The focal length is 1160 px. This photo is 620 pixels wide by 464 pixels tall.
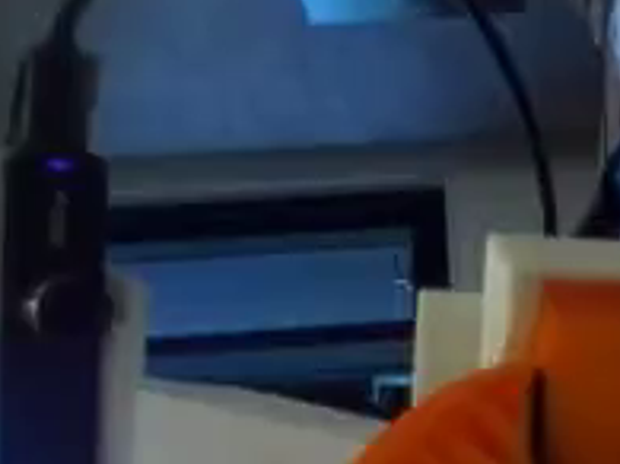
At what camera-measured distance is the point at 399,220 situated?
297.9 cm

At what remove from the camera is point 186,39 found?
274.2cm

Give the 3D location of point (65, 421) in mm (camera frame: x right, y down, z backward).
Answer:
(-68, 55, -353)

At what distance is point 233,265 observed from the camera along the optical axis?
3.137m

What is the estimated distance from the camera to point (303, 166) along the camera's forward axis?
9.811 feet

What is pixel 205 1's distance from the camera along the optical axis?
2.667 meters

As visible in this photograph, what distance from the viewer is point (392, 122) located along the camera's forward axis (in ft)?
9.357

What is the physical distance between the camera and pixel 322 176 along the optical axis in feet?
9.763

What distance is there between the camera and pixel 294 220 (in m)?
3.052

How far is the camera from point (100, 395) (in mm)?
357
